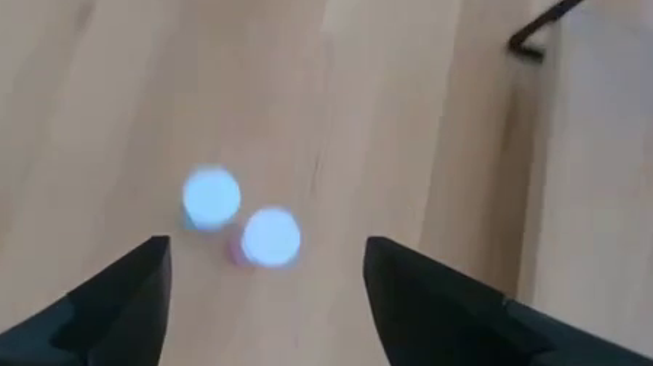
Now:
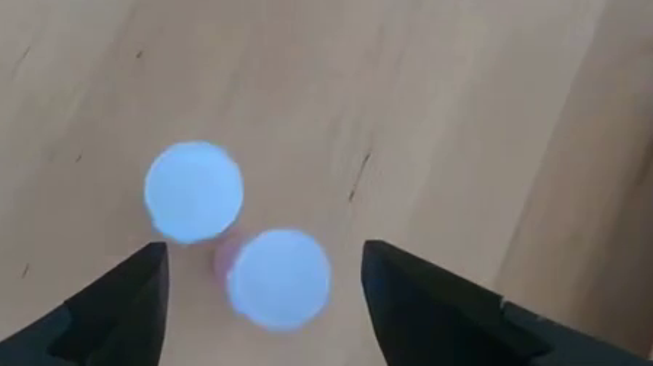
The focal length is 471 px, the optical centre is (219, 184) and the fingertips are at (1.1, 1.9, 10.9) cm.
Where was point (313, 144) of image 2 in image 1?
[279, 157]
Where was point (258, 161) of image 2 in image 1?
[248, 172]
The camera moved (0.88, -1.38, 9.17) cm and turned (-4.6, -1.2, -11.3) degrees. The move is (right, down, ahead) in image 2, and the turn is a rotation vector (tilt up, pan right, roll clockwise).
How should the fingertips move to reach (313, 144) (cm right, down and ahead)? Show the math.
In image 1: (279, 157)
Lens distortion: small
Corrected for the turn = (279, 157) rotated by (4.6, 1.2, 11.3) degrees = (297, 132)
Shift in x = 297 - 313 = -16 px
Pixels from centre = 297 - 219 = 78 px
Depth = (focal length · move right - pixels from centre · move ahead) / shift = (471 · 0.88 - 78 · 9.17) / (-16) = (414.48 - 715.26) / (-16) = -300.78 / (-16) = 18.8 cm
Right of the camera = (x - centre x) · depth / focal length = (313 - 219) · 18.8 / 471 = 3.8 cm
Down from the camera = (y - centre y) · depth / focal length = (144 - 184) · 18.8 / 471 = -1.6 cm
Offset = (right, down, depth) - fingertips = (3.8, -1.6, 18.8) - (1.1, 1.9, 10.9) = (2.7, -3.5, 7.9) cm
If I closed now, would that point be between the fingertips? no
